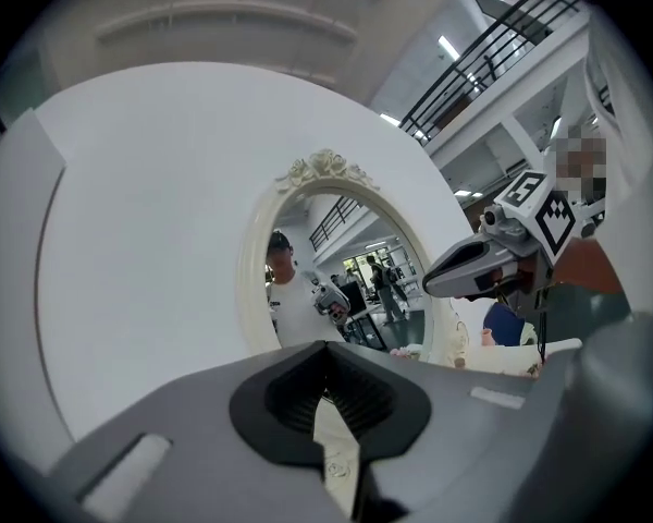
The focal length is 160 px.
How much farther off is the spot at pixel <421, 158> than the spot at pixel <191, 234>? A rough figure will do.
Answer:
25 in.
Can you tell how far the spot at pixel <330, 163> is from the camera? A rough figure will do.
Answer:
15 in.
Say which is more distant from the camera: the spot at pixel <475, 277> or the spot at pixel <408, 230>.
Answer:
The spot at pixel <408, 230>.
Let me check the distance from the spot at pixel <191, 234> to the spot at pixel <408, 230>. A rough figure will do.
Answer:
21 in.
